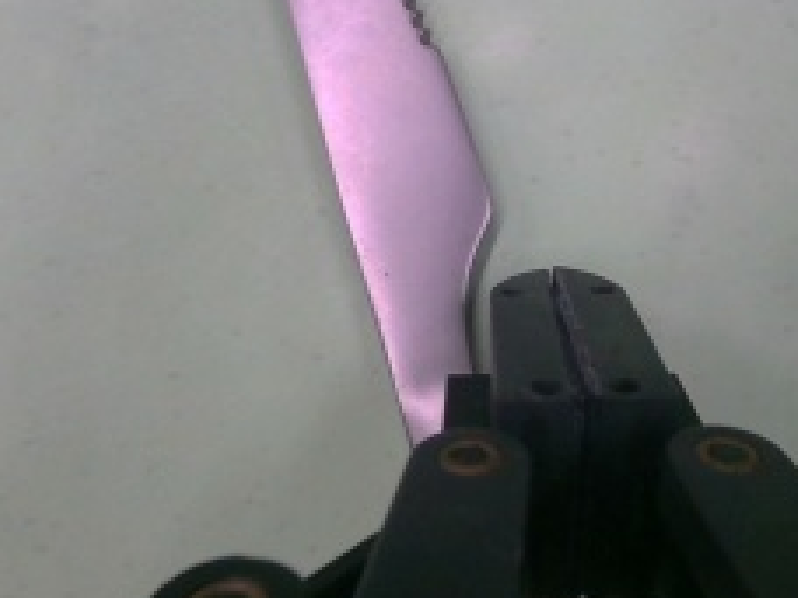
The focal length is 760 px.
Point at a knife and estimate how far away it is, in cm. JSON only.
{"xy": [404, 162], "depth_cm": 11.6}
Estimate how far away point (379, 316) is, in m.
0.113
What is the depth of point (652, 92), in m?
0.119
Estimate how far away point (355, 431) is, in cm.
11.1
